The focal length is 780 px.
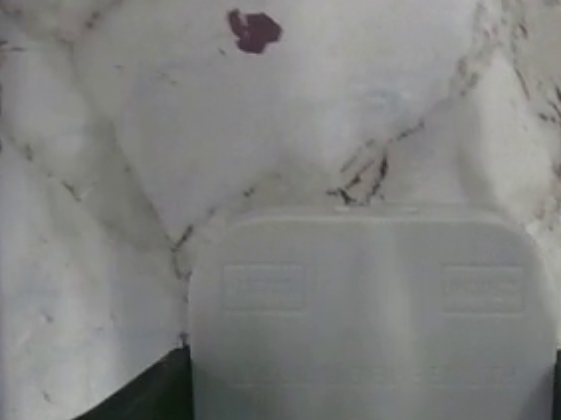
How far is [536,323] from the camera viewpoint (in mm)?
125

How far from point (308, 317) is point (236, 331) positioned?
0.48 inches

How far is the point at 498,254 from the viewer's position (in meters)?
0.13

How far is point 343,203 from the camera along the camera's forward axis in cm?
14.8

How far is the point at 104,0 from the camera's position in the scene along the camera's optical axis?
0.492 ft

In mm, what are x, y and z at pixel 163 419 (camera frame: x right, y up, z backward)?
(-17, -31, -119)

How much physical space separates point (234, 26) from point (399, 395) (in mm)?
73

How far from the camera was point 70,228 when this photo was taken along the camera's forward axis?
156 mm

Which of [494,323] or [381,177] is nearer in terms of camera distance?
[494,323]

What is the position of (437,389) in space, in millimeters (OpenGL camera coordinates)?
(26, -30, -127)

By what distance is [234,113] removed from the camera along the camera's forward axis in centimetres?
14.9

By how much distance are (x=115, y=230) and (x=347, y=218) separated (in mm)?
49

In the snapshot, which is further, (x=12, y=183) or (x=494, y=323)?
(x=12, y=183)

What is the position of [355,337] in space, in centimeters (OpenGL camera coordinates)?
(1.3, -2.1, -12.9)

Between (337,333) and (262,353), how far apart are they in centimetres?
1.3

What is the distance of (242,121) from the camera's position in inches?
5.87

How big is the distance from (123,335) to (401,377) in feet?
0.19

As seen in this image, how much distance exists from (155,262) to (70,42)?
0.140ft

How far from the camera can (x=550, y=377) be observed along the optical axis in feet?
0.41

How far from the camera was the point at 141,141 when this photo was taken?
152 mm

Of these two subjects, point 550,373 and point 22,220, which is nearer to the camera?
point 550,373
